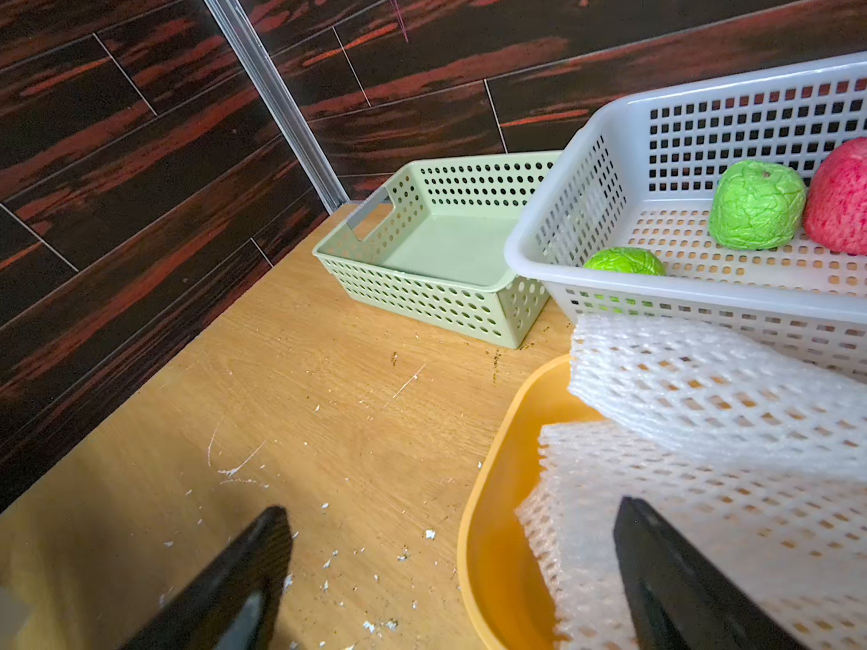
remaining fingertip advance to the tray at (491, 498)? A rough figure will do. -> approx. 87 mm
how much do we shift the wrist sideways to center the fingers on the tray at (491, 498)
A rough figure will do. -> 24 mm to the right
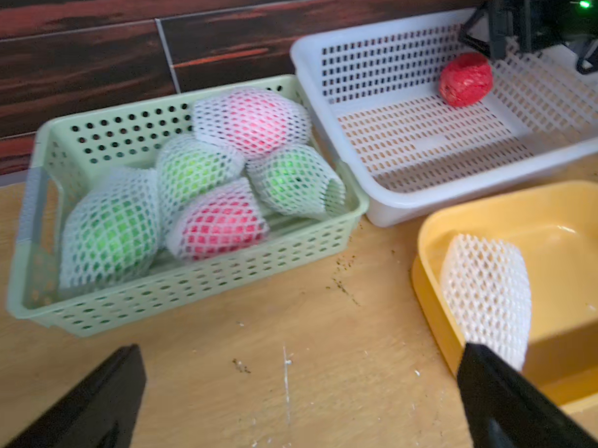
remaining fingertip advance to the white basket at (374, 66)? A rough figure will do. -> approx. 422 mm
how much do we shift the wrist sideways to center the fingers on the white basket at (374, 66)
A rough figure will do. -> 113 mm to the right
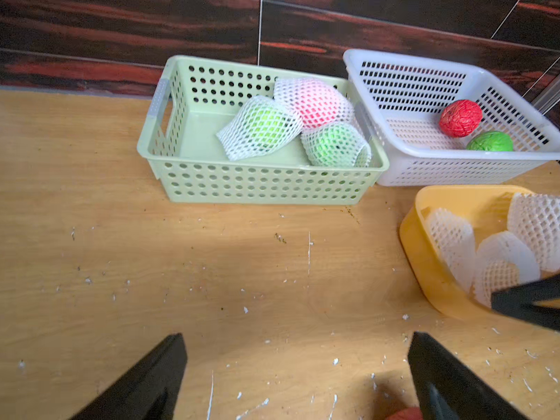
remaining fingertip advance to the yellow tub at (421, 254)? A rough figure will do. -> approx. 177 mm
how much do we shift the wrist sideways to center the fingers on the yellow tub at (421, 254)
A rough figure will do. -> 160 mm to the right
